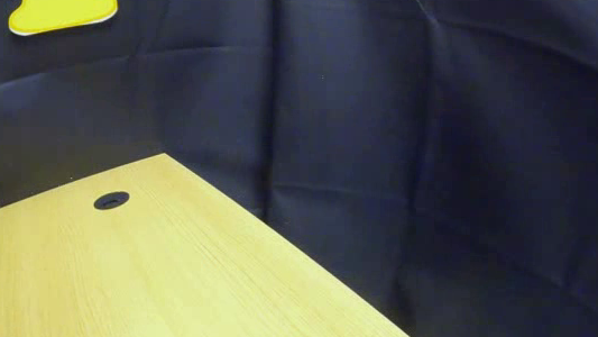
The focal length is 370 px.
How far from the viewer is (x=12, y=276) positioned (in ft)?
0.940

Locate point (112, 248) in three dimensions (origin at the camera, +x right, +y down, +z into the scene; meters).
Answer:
(-0.207, 0.099, 0.355)

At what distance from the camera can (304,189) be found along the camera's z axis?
2.256 ft

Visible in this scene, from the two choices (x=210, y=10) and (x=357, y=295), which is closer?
(x=357, y=295)

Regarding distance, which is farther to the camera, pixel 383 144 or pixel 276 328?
pixel 383 144

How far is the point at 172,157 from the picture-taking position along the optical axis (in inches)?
25.44

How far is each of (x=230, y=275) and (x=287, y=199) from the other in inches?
15.19

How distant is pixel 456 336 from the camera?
62.2 cm

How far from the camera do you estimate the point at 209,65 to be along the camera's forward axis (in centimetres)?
61.3

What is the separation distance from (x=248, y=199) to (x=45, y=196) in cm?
39.1

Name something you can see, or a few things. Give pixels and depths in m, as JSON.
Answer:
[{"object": "table", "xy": [143, 311], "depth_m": 0.263}]

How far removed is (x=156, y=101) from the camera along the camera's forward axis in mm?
586

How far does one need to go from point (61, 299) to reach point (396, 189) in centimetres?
56.2

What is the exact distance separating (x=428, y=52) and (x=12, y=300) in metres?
0.690

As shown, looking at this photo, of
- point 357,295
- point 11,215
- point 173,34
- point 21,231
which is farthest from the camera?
point 173,34

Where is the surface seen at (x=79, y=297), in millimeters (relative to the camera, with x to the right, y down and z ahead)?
(-203, 133, 271)

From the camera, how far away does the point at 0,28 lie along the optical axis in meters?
0.360

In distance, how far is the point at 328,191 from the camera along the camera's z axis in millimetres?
678
